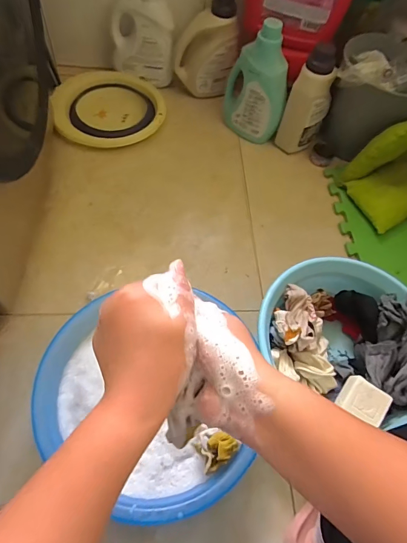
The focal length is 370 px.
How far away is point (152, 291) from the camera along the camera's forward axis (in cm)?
26.2

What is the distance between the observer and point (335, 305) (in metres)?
0.796

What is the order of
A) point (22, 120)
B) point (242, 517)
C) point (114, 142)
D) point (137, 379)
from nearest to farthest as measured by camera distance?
point (137, 379) → point (242, 517) → point (22, 120) → point (114, 142)

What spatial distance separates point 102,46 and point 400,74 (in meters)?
0.823

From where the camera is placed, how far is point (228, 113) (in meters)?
1.077

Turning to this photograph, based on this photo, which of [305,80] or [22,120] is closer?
[22,120]

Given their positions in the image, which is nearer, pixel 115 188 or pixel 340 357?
pixel 340 357

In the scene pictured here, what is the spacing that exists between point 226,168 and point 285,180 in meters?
0.164

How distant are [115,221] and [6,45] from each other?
1.307ft

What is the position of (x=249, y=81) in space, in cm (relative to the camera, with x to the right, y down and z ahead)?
(12.1, -49.4, 95.6)

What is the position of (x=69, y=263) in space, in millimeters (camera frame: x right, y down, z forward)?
(-298, -17, 819)

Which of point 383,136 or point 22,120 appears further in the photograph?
point 383,136

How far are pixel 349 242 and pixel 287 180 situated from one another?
23.5cm

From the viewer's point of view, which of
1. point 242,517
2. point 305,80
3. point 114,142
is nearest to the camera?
point 242,517

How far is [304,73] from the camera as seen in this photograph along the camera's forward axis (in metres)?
0.907

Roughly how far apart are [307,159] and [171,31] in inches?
20.31

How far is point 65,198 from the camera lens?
0.882 m

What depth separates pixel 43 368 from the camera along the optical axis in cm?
58.6

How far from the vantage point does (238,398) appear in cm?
24.6

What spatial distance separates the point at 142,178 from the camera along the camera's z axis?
3.143 feet

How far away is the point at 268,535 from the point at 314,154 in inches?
36.09

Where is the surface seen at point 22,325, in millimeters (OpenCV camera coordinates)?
(-360, 107, 732)

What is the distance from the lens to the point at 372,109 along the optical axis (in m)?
0.971
